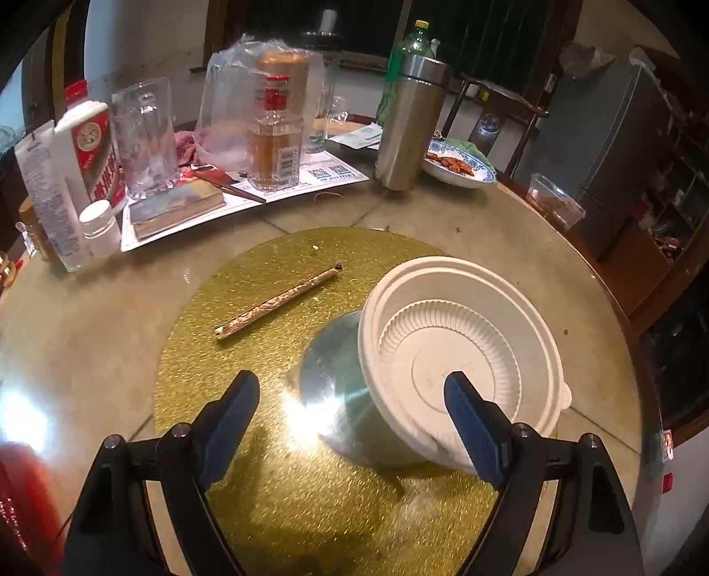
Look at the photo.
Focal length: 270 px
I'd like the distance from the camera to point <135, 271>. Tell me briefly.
The camera sees point <135, 271> at a depth of 8.5 in.
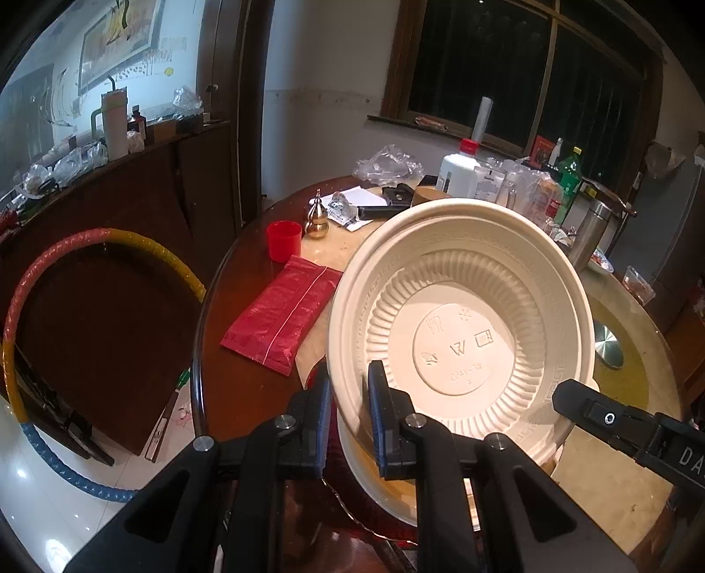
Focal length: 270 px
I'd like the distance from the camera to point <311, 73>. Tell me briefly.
The camera sees point <311, 73> at a depth of 47.1 in.
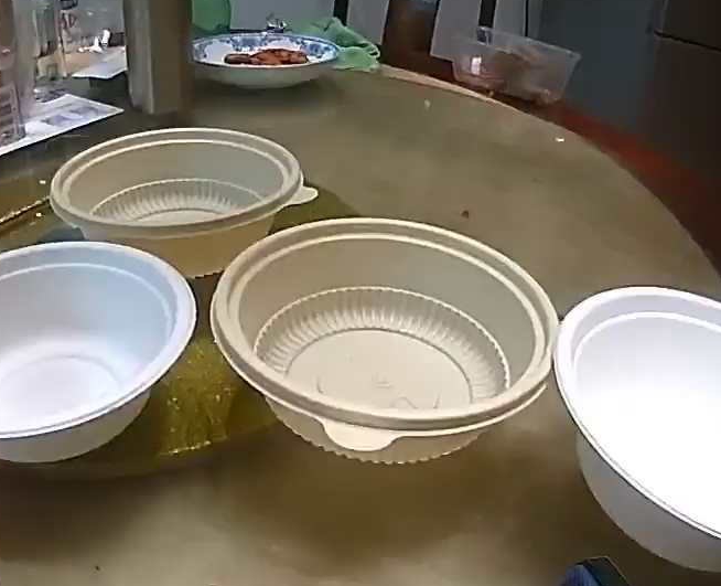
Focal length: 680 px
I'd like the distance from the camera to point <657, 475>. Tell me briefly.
The camera sees point <657, 475> at a depth of 11.0 in.
